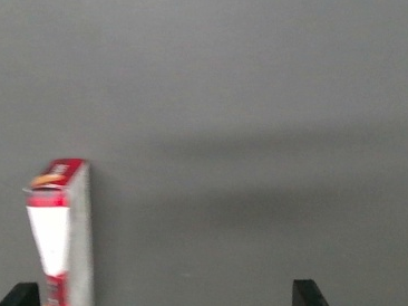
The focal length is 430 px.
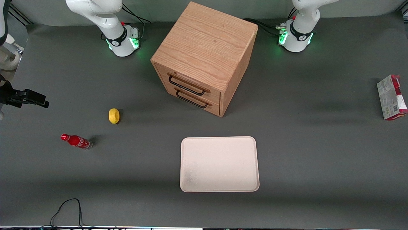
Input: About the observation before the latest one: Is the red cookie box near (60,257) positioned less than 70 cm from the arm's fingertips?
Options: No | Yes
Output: Yes
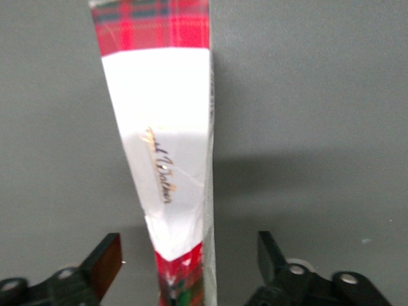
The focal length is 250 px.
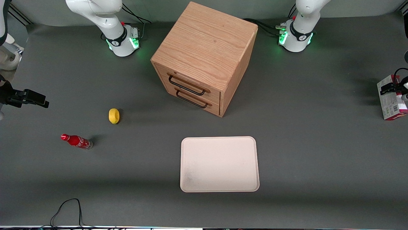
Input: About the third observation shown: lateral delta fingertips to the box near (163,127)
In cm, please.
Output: left 0.3 cm
